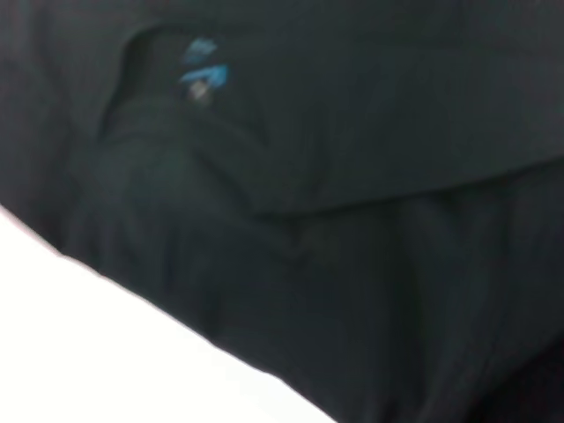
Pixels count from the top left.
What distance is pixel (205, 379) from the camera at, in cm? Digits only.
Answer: 28.6
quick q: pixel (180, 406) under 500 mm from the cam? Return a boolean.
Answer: true
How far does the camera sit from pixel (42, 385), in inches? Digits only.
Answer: 13.8
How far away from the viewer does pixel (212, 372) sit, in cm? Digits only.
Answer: 28.5
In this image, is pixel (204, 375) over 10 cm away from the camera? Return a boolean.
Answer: true
